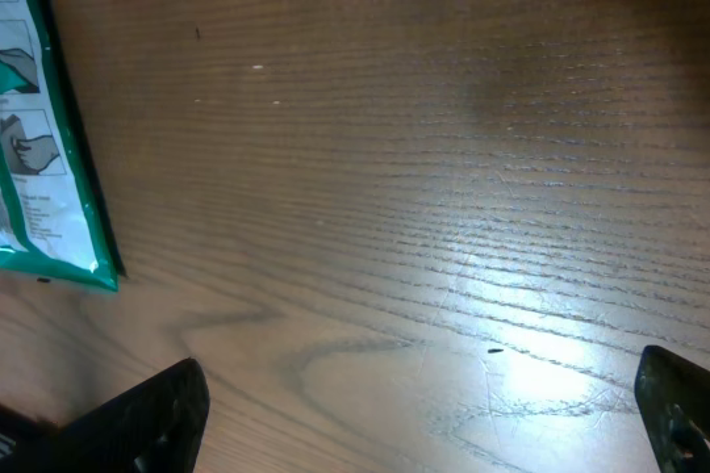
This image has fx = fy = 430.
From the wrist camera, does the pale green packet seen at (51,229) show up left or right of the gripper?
left
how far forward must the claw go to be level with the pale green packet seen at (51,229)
0.180 m
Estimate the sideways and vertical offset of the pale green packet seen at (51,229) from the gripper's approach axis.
left 0.237 m, down 0.041 m
